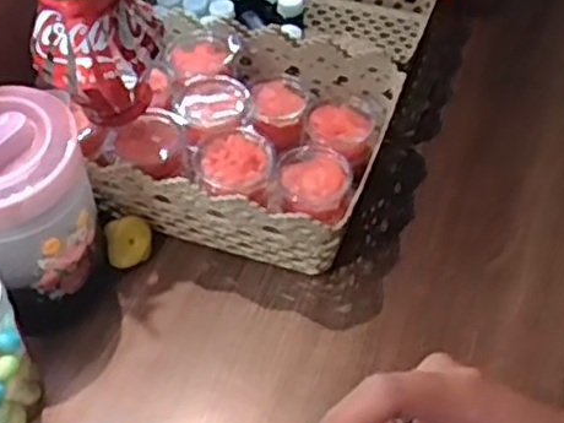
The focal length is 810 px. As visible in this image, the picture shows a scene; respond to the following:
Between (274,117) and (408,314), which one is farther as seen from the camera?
(274,117)

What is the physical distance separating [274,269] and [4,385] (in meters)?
0.227

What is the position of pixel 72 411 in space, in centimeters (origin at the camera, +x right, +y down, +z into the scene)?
(-15.3, 14.5, 59.3)

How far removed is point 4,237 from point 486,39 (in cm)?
57.6

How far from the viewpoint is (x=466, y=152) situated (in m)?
0.748

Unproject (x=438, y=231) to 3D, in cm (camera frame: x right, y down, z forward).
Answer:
(12.9, 1.6, 68.9)

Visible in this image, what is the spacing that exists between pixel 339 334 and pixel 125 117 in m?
0.231

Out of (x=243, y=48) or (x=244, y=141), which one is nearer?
(x=244, y=141)

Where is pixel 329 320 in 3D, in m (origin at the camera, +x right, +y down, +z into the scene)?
(0.035, 0.083, 0.635)

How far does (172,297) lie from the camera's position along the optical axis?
0.650 m

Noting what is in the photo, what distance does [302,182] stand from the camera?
656 mm

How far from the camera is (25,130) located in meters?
0.561

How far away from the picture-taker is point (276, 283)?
0.655 metres

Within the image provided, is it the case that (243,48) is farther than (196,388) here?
Yes

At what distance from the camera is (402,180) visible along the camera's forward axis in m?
0.726

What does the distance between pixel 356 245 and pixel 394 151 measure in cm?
11.0

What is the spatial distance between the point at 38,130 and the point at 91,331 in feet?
0.546

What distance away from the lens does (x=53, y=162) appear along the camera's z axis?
1.847ft

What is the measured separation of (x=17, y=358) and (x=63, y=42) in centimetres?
21.6

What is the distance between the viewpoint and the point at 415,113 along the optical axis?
0.786 meters

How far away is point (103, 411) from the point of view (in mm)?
595
